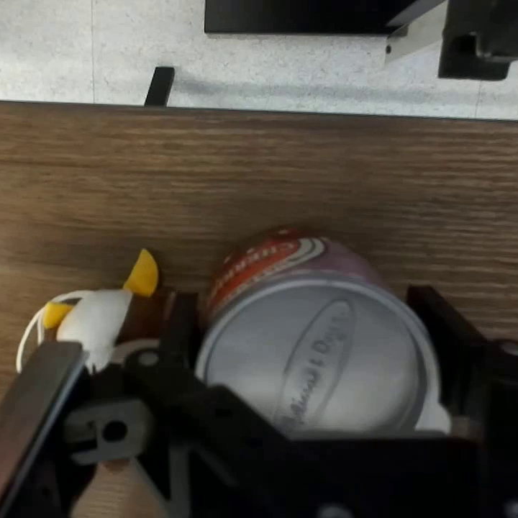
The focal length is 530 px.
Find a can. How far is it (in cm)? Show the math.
Location: (317, 347)
Opposite edges: (206, 334), (424, 329)
Apparent size = √((424 − 206)² + (334 − 329)²) = 218 px
Physical size ≈ 5.6 cm
Depth = focal length × physical size / apparent size = 530 × 5.6 / 218 = 13.6 cm
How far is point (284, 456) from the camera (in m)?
0.079
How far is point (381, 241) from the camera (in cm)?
19.5
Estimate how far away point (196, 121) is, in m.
0.189
